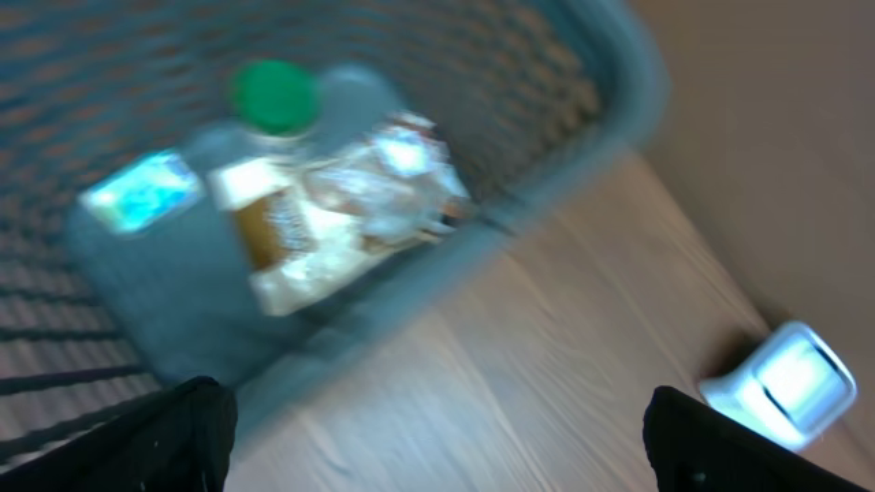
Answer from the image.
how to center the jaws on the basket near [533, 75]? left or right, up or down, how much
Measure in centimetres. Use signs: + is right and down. [+7.5, -4.0]
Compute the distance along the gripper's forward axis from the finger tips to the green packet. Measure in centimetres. 31.1
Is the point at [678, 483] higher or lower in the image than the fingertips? lower
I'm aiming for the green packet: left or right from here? left
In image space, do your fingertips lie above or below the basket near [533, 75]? below
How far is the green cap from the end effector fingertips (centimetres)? 36.9
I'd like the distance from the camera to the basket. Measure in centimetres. 35.1
